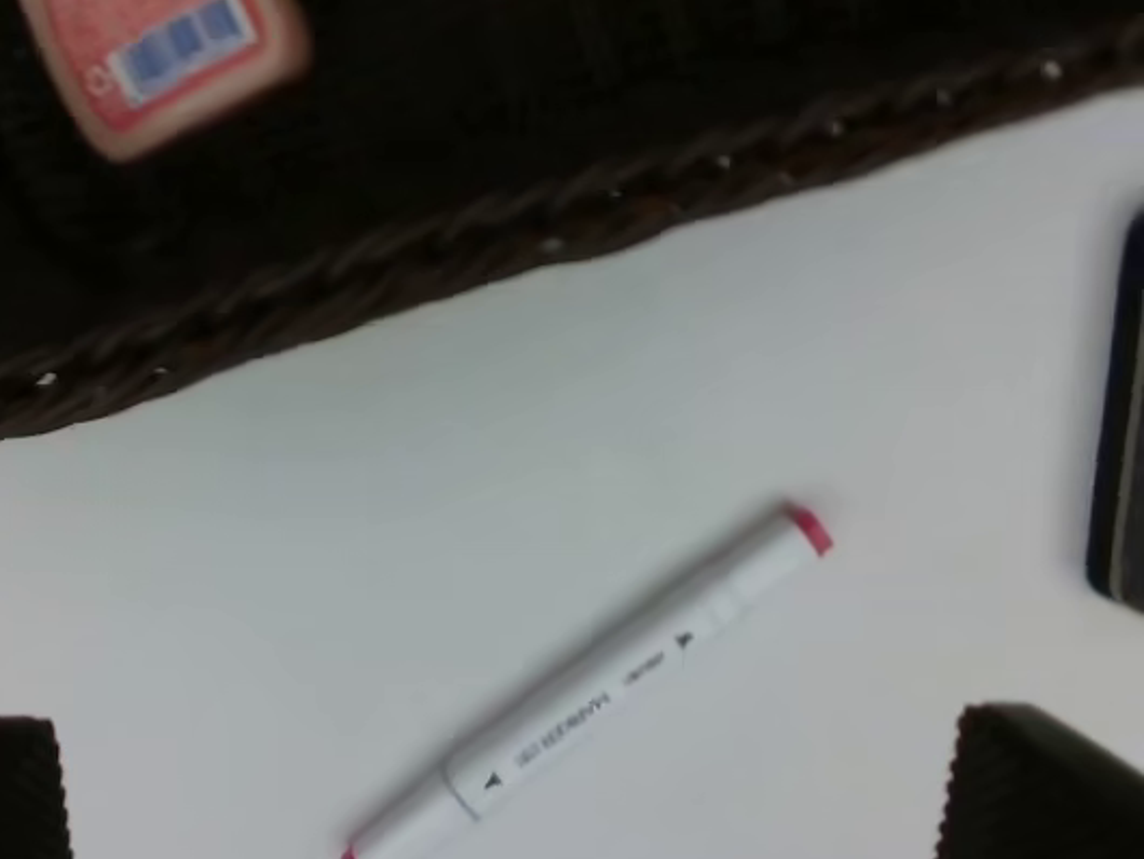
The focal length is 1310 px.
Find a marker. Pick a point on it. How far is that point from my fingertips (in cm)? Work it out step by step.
Where the fingertips would meet: pixel (501, 753), depth ≈ 12.4 cm
Marker: pixel (637, 655), depth ≈ 32.2 cm
Ahead = object depth − fingertip depth = 32.2 − 12.4 = 19.8 cm
Right of the fingertips ≈ 3.9 cm
Down from the fingertips ≈ 2.4 cm
Total distance = √(ahead² + right² + down²) = √(19.8² + 3.9² + 2.4²) = 20.3 cm
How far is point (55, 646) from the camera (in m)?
0.313
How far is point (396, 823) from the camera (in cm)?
32.3
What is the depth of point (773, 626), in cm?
32.5
